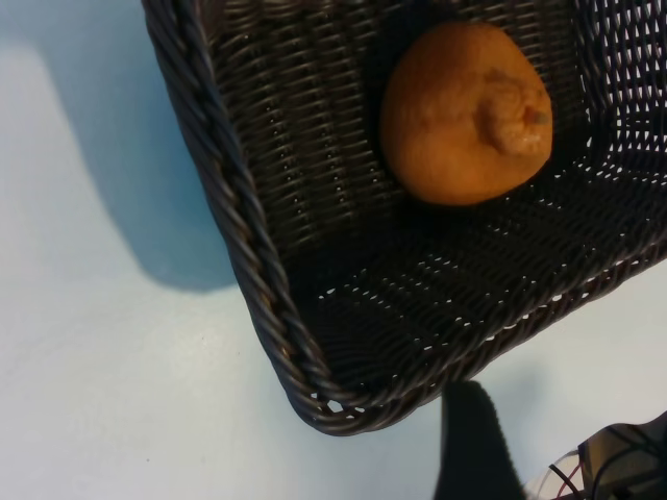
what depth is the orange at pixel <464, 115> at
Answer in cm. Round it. Approximately 23 cm.
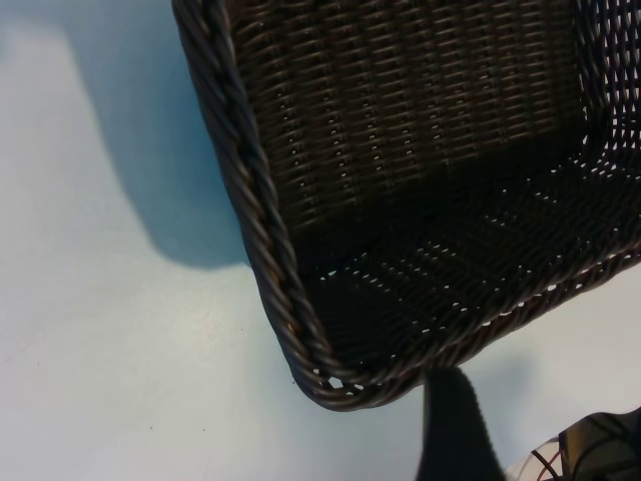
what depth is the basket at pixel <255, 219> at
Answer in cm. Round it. Approximately 16 cm.
